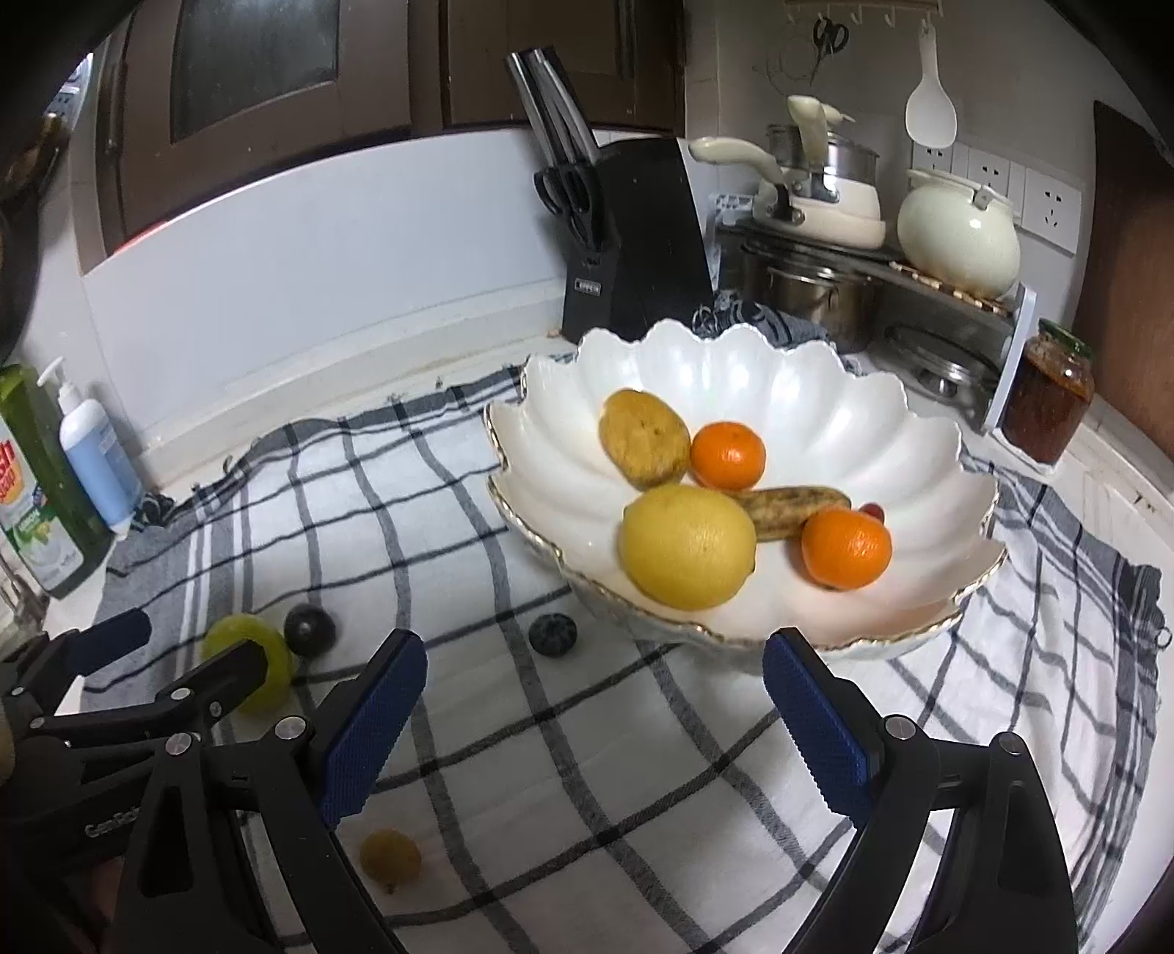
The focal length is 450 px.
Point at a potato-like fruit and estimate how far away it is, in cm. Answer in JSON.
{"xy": [642, 432], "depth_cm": 26.5}
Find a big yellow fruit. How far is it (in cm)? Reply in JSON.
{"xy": [687, 541], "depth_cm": 17.6}
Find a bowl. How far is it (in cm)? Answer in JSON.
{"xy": [829, 425], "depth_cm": 30.1}
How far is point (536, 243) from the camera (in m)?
0.444
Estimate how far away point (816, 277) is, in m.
0.421
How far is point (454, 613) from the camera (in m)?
0.216
